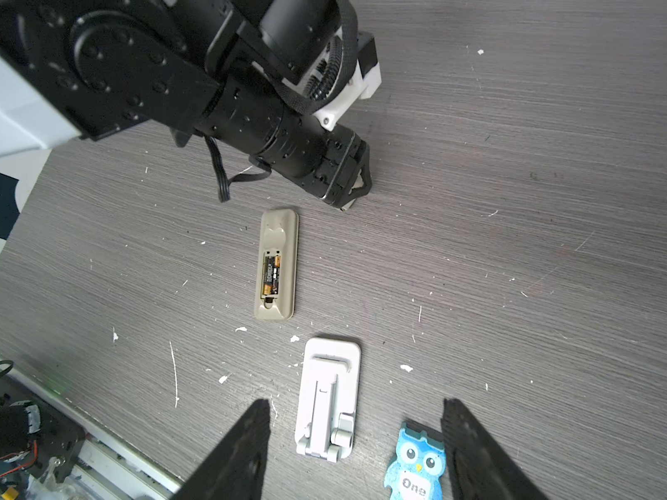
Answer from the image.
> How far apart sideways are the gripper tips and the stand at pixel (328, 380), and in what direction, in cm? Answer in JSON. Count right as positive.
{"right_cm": -2.9}
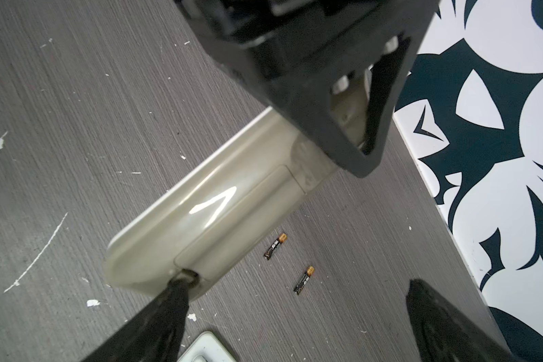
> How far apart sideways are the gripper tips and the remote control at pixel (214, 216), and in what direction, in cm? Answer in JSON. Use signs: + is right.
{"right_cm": -3.2}
